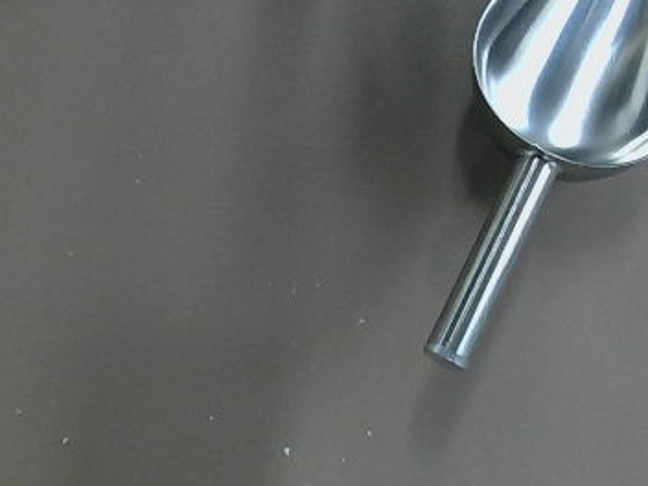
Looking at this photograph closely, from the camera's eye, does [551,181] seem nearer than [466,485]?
Yes

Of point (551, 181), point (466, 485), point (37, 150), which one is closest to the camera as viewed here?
point (551, 181)

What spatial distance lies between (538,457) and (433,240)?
0.352ft

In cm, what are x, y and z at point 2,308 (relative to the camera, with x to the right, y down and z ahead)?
(-14.3, 2.9, 39.0)

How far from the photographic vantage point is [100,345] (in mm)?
386

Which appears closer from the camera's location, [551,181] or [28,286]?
[551,181]

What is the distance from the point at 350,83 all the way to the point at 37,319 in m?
0.178

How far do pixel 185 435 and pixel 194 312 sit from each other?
54 millimetres

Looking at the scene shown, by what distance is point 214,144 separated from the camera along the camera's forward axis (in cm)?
39.7

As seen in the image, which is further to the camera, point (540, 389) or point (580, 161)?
point (540, 389)

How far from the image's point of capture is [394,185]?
391mm

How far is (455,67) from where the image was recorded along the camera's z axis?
1.304 feet

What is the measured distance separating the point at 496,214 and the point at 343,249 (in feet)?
0.257

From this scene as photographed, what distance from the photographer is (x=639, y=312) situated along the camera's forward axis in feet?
1.242

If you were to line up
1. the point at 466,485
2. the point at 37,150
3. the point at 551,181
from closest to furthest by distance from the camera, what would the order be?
the point at 551,181, the point at 466,485, the point at 37,150

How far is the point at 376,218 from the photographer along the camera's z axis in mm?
389

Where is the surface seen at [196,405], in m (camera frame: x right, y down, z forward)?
(-0.056, 0.072, 0.381)

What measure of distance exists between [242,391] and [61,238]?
0.107 m

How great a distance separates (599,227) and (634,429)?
92mm

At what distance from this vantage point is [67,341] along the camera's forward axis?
1.268ft

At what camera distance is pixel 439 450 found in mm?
374

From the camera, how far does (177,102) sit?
0.400 metres

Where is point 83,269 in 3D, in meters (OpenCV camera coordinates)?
(-0.108, 0.012, 0.391)
